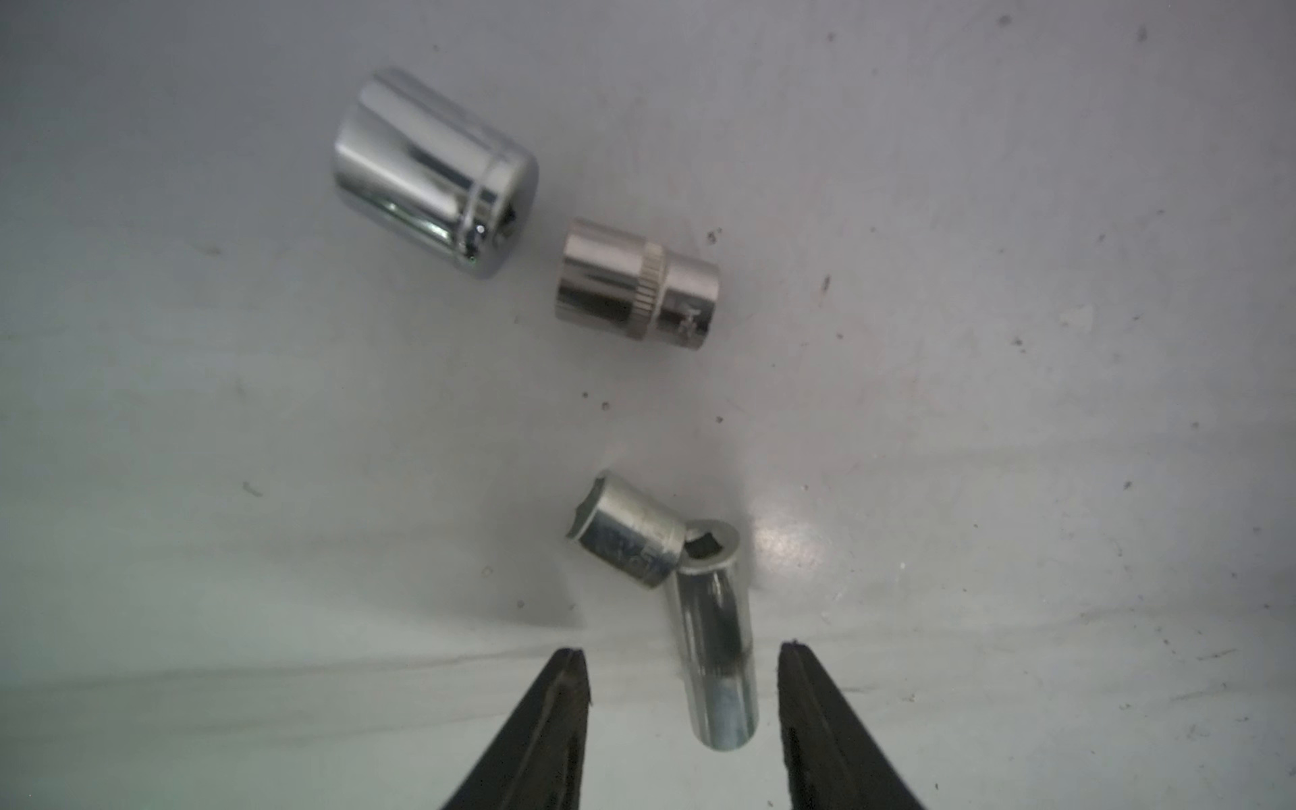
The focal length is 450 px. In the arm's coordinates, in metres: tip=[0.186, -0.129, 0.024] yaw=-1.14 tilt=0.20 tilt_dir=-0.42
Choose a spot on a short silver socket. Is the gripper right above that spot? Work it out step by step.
Short silver socket: at (628, 530)
Spot straight below the gripper: (653, 605)
Offset right in the picture ≈ -0.006 m
Offset up in the picture ≈ 0.027 m
Picture right, in the arm's axes = (cos(yaw), sin(yaw)) = (cos(-1.14), sin(-1.14)) = (0.418, -0.909)
Picture up, in the arm's axes = (-sin(yaw), cos(yaw)) = (0.909, 0.418)
Move = offset right × picture right + offset up × picture up = -0.006 × (0.418, -0.909) + 0.027 × (0.909, 0.418) = (0.022, 0.017) m
New position = tip + move = (0.186, -0.129) + (0.022, 0.017) = (0.208, -0.112) m
Length of the move = √(0.022² + 0.017²) = 0.028 m
Lined up (within 0.02 m)? 0.028 ≥ 0.02, so no
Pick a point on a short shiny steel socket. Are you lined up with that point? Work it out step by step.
Short shiny steel socket: at (429, 173)
Spot straight below the gripper: (653, 605)
Offset right in the picture ≈ -0.033 m
Offset up in the picture ≈ 0.087 m
Picture right, in the arm's axes = (cos(yaw), sin(yaw)) = (cos(-1.14), sin(-1.14)) = (0.418, -0.909)
Picture up, in the arm's axes = (-sin(yaw), cos(yaw)) = (0.909, 0.418)
Move = offset right × picture right + offset up × picture up = -0.033 × (0.418, -0.909) + 0.087 × (0.909, 0.418) = (0.065, 0.066) m
New position = tip + move = (0.186, -0.129) + (0.065, 0.066) = (0.251, -0.063) m
Length of the move = √(0.065² + 0.066²) = 0.093 m
Lined up (within 0.02 m)? 0.093 ≥ 0.02, so no
